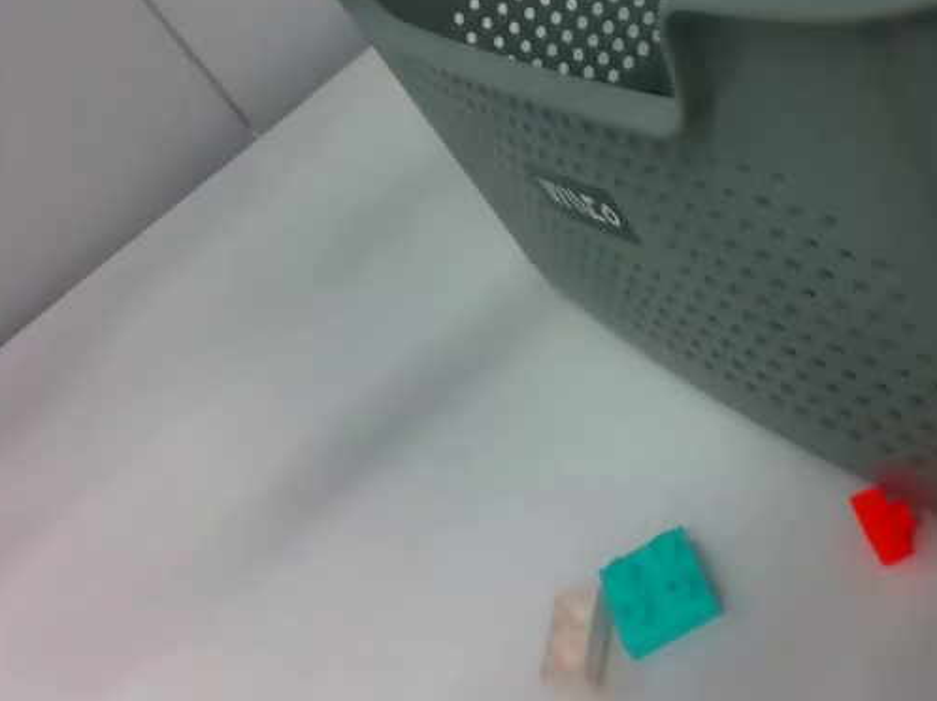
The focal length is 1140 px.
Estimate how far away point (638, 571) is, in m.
0.364
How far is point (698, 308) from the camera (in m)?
0.337
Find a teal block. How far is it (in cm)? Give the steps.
Pixel: (657, 588)
Edges: (614, 614), (701, 571)
Apparent size = √((701 − 614)² + (614 − 571)²) = 97 px
Actual size ≈ 3.1 cm
Depth = focal length × actual size ÷ apparent size = 1140 × 3.1 ÷ 97 = 36.4 cm
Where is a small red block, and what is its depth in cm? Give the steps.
Pixel: (887, 519)
Edges: (872, 488), (906, 557)
Apparent size = √((906 − 872)² + (557 − 488)²) = 77 px
Actual size ≈ 2.1 cm
Depth = focal length × actual size ÷ apparent size = 1140 × 2.1 ÷ 77 = 31.1 cm
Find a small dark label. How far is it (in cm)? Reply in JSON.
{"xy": [589, 206], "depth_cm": 34.6}
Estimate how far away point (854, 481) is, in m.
0.360
